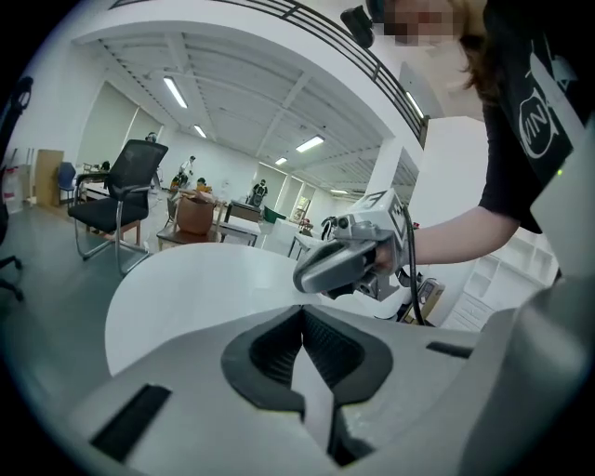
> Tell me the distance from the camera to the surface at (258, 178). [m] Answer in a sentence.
It's about 5.10 m away.
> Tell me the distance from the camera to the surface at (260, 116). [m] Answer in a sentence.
It's about 2.72 m away.
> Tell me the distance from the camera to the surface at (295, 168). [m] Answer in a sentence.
It's about 4.95 m away.
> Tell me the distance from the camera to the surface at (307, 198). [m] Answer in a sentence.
It's about 5.20 m away.
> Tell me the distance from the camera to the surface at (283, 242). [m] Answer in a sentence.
It's about 4.30 m away.
